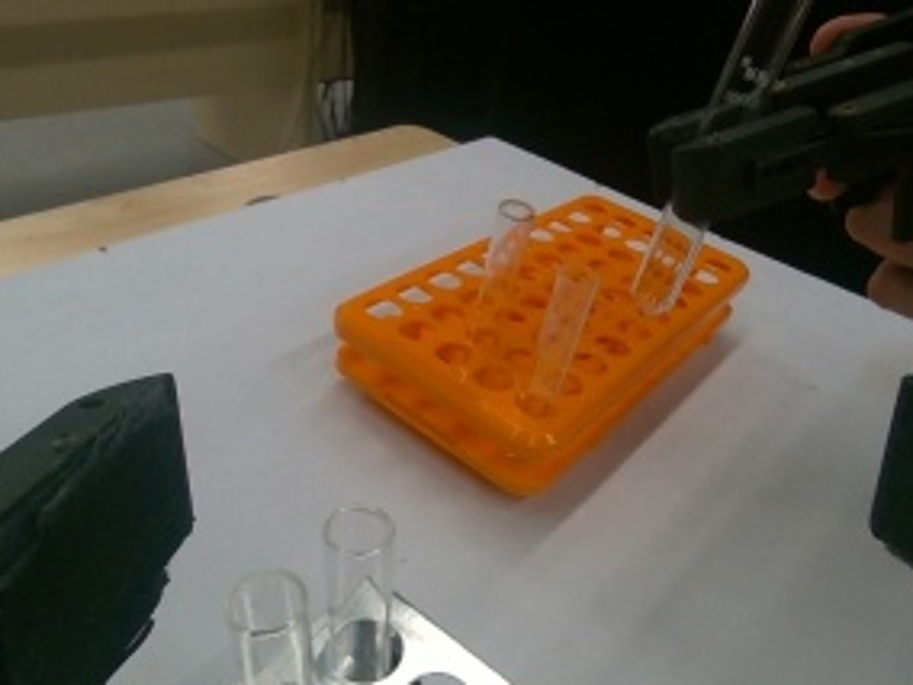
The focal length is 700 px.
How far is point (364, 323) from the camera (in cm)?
31.7
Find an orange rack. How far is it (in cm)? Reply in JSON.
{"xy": [448, 390], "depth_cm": 29.5}
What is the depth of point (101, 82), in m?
1.474
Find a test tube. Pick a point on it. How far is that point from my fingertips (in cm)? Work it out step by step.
Where the fingertips would meet: pixel (519, 425), depth ≈ 11.2 cm
Test tube: pixel (358, 525), depth ≈ 15.2 cm
Ahead = object depth - fingertip depth = 15.2 - 11.2 = 4.0 cm
Right of the fingertips ≈ -3.1 cm
Down from the fingertips ≈ 2.4 cm
Straight-line distance = √(ahead² + right² + down²) = √(4.0² + (-3.1)² + 2.4²) = 5.6 cm
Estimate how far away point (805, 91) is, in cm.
20.4
